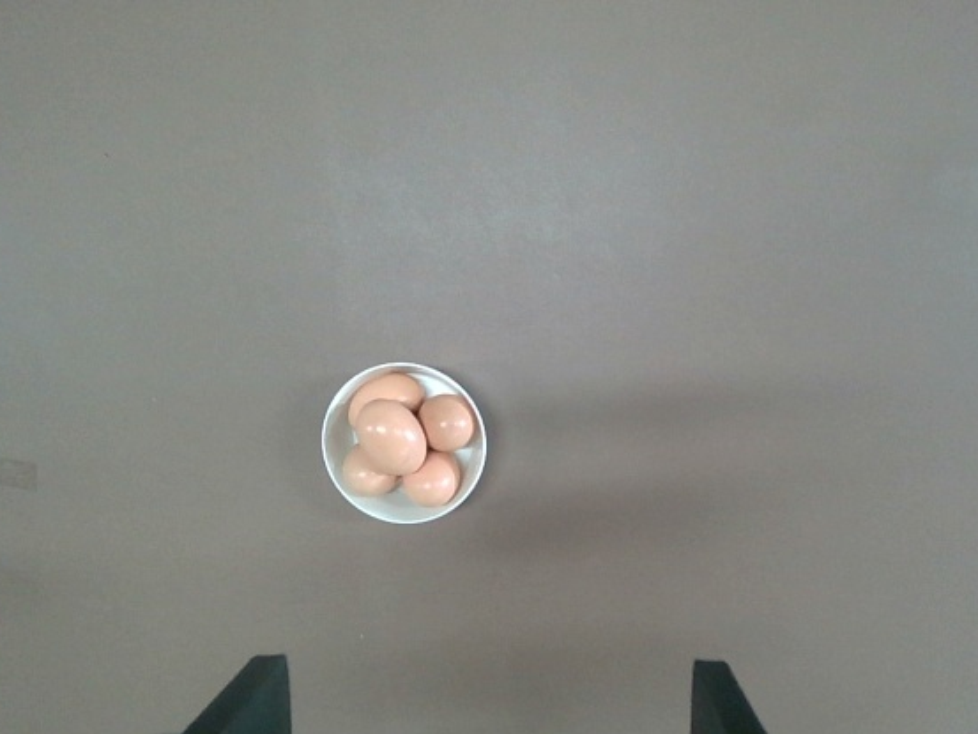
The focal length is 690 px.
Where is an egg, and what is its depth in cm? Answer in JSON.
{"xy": [391, 437], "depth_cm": 47.7}
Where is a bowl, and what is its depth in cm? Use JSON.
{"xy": [395, 508], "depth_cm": 51.1}
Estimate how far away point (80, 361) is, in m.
0.527
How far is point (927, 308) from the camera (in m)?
0.526
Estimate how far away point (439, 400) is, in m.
0.497
